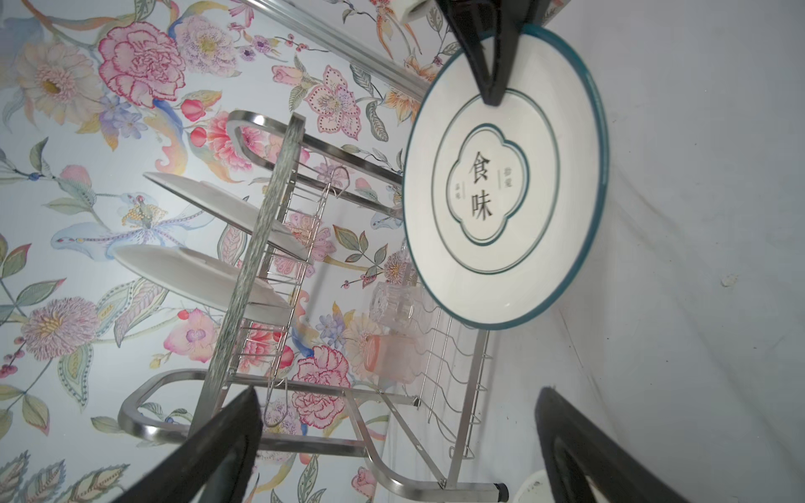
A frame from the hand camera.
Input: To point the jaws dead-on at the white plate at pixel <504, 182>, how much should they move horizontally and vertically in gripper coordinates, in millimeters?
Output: It's 80 mm to the right and 33 mm up in the gripper's frame.
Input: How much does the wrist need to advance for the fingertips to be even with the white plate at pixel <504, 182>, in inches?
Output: The white plate at pixel <504, 182>: 5.6 in.
